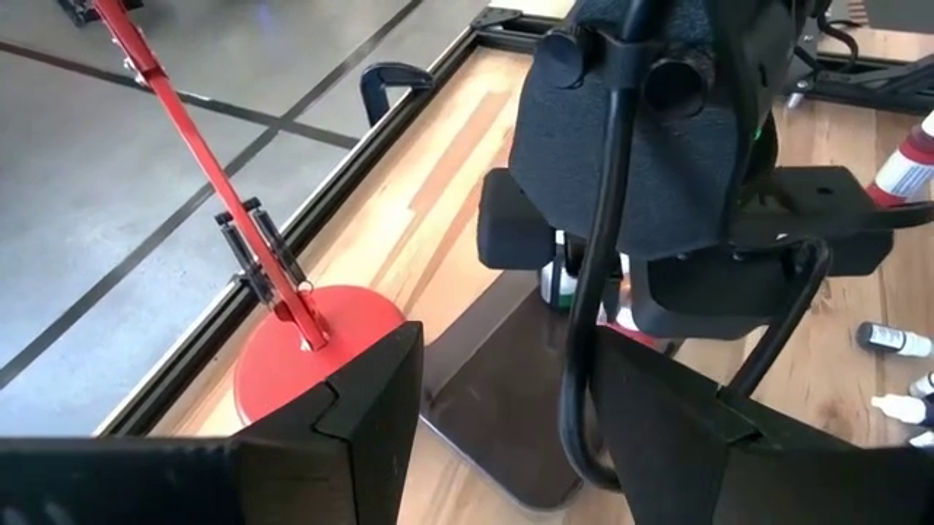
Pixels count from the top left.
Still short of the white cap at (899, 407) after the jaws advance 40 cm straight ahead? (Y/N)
N
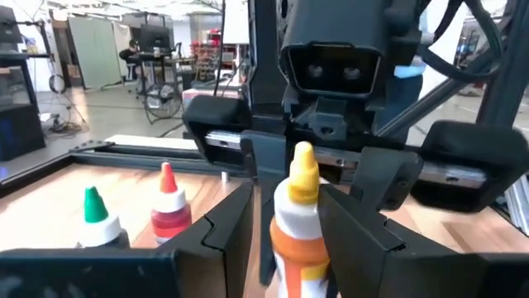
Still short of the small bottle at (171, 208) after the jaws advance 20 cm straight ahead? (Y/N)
N
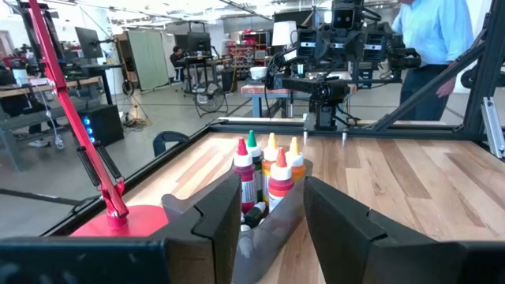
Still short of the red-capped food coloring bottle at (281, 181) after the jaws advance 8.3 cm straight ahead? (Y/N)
Y
